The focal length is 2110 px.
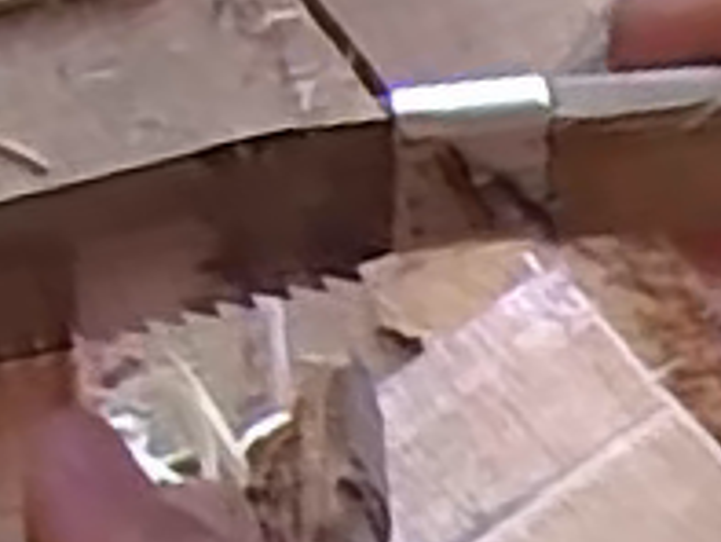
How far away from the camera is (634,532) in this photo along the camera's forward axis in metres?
0.346

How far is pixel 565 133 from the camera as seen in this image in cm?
24.8

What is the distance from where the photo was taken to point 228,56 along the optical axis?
429mm

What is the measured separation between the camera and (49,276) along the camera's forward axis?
27.2 cm

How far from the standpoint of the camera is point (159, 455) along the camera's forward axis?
1.242 feet

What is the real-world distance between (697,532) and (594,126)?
0.117 m

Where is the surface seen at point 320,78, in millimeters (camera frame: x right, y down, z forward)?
(-8, -38, 424)

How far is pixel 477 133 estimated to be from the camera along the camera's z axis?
248 mm

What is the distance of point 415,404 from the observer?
35.9 centimetres

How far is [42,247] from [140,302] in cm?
2.0

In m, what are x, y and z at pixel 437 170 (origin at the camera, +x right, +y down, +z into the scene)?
(0.009, -0.012, 0.250)

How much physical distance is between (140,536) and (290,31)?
0.190 meters

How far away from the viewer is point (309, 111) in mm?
423

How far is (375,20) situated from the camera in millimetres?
428

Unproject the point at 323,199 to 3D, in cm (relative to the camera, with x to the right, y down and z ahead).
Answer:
(-0.4, -0.9, 26.1)
